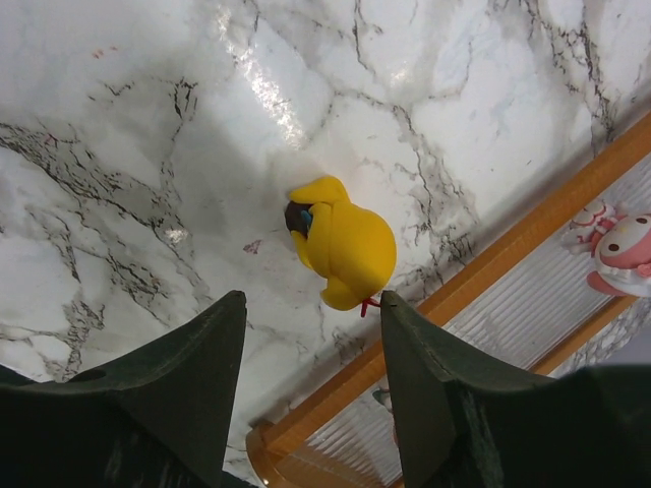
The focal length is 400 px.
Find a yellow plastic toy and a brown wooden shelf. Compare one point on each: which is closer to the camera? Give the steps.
Yellow plastic toy: pixel (341, 244), depth: about 14.1 cm
Brown wooden shelf: pixel (509, 239), depth: about 22.4 cm
Compare the depths: 14.1 < 22.4
Closer: yellow plastic toy
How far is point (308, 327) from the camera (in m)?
0.222
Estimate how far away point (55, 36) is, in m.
0.116
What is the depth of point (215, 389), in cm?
10.6
